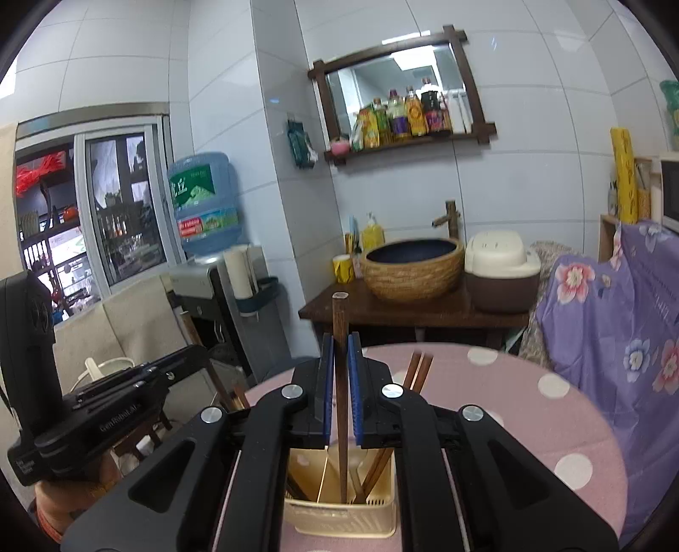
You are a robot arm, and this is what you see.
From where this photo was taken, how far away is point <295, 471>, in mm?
around 233 millimeters

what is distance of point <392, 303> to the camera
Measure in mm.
around 862 millimeters

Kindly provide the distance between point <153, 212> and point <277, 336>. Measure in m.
around 0.814 meters

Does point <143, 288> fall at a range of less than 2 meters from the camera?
yes

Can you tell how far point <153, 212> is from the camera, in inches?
around 37.3 inches

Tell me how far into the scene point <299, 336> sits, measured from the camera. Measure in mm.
around 1113 millimeters

